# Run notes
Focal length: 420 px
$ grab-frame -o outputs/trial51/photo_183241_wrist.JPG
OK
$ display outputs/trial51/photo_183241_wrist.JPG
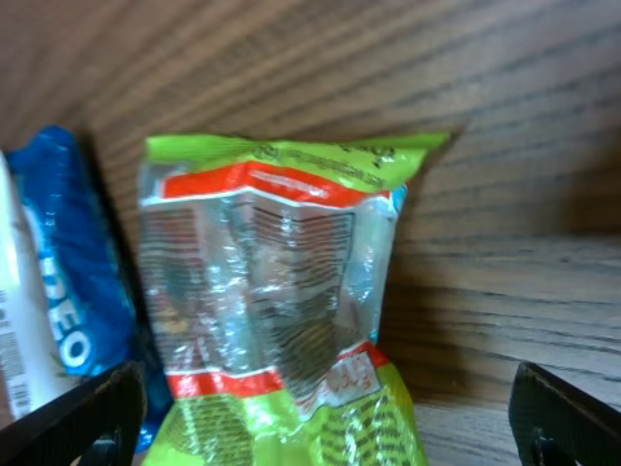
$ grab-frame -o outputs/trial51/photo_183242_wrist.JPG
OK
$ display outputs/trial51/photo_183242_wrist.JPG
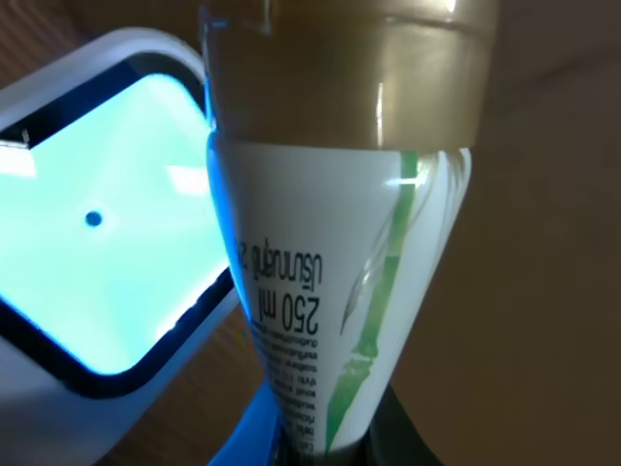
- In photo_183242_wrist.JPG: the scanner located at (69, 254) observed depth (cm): 11.1
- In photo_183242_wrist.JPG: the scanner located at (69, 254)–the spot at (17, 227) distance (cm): 1.3
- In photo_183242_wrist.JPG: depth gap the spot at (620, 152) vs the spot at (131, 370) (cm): 5.2
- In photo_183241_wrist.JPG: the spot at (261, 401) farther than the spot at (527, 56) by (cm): 3.8
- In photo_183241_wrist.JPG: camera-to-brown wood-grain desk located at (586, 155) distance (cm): 11.0
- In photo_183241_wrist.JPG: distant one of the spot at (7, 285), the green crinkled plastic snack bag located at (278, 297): spot at (7, 285)
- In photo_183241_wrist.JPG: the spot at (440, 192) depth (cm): 13.4
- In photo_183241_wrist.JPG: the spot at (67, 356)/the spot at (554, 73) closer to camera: spot at (554, 73)
